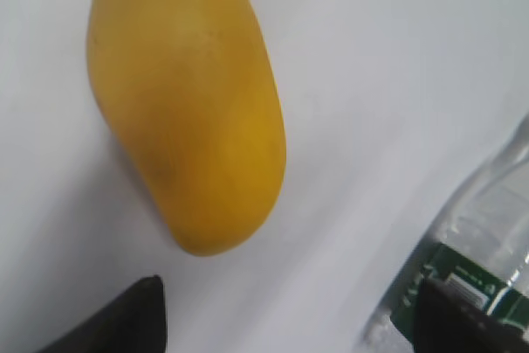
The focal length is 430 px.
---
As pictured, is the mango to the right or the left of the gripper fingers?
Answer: left
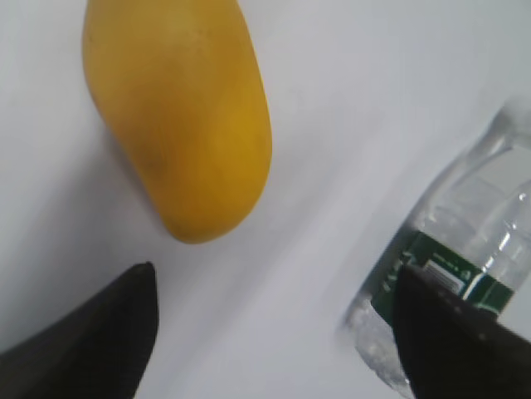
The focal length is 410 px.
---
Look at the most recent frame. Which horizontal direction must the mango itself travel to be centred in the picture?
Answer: right
